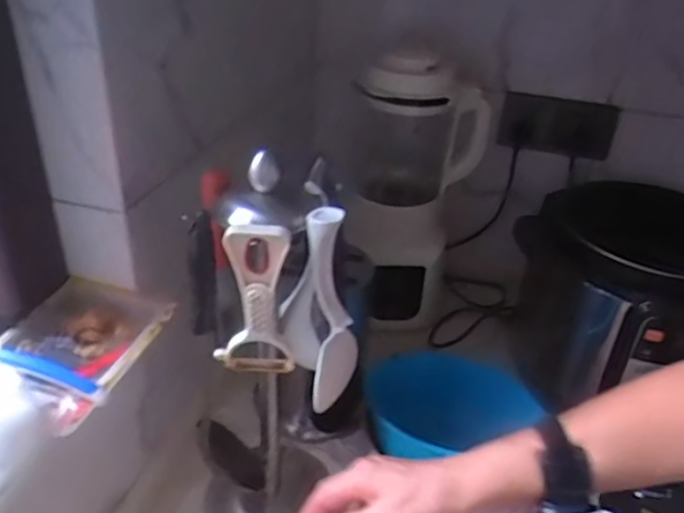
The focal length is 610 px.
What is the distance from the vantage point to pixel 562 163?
1012mm

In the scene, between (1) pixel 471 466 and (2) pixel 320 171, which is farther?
(2) pixel 320 171

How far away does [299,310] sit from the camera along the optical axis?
22.93 inches

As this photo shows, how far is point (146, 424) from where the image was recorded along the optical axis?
683 millimetres

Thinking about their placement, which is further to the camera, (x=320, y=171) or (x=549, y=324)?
(x=549, y=324)

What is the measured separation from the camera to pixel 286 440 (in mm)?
787

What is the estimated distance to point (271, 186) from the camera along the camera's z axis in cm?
49.2

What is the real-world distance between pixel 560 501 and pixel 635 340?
0.320 meters

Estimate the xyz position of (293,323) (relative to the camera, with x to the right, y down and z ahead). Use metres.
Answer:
(-0.046, 0.064, 0.589)

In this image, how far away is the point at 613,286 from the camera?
0.687 m

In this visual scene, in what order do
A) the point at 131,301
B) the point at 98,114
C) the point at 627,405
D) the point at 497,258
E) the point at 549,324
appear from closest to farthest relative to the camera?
the point at 627,405 → the point at 98,114 → the point at 131,301 → the point at 549,324 → the point at 497,258

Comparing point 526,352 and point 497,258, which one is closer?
point 526,352

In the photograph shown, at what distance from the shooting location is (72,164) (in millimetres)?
547

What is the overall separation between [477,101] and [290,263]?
15.26 inches

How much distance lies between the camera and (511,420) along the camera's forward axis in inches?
28.88

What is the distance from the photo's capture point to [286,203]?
0.518m

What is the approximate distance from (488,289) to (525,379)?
0.684ft

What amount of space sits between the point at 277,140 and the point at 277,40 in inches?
7.20

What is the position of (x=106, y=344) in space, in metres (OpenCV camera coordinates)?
(-0.216, 0.081, 0.573)

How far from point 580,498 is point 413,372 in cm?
32.3

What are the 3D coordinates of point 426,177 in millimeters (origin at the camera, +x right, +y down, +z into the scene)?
(145, -136, 1047)

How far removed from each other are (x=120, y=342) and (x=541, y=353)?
626 millimetres

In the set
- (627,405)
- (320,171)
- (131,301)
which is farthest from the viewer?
(320,171)
